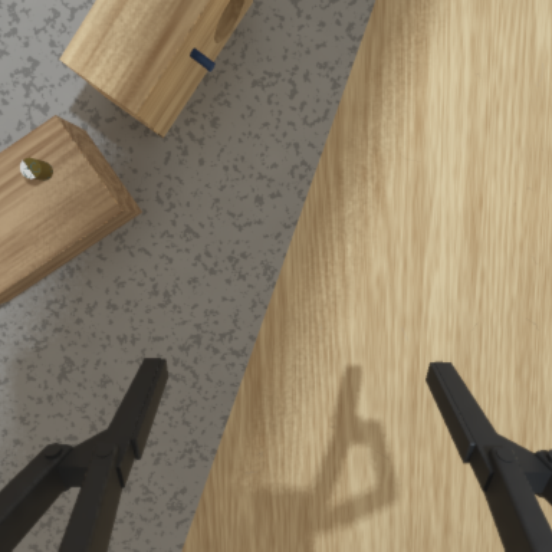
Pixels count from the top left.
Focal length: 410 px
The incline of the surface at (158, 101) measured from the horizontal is 90 degrees.
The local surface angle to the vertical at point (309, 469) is 90 degrees.
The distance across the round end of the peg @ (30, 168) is 1 cm.
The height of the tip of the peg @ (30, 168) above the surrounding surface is 1 cm.
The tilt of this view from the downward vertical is 9 degrees.
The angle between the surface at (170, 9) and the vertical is 90 degrees.
